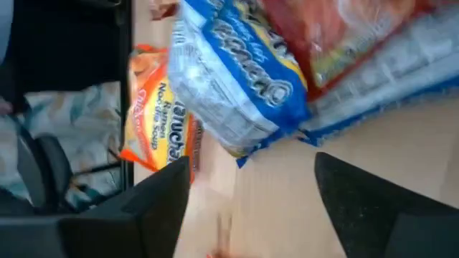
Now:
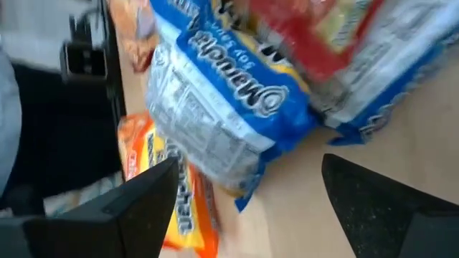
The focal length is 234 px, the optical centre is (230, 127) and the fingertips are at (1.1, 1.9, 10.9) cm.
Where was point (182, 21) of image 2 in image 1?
[206, 9]
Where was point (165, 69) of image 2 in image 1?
[188, 49]
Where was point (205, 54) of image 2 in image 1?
[227, 47]
